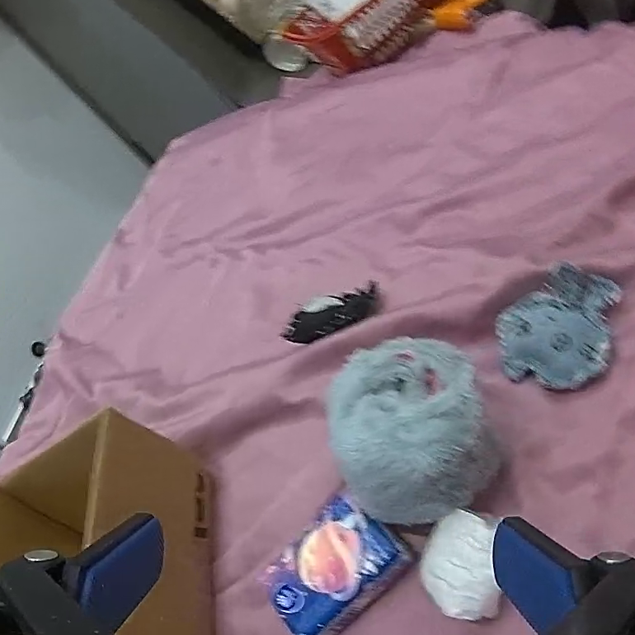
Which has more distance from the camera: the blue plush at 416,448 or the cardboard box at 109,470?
cardboard box

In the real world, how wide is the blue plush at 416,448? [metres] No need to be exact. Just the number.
0.07

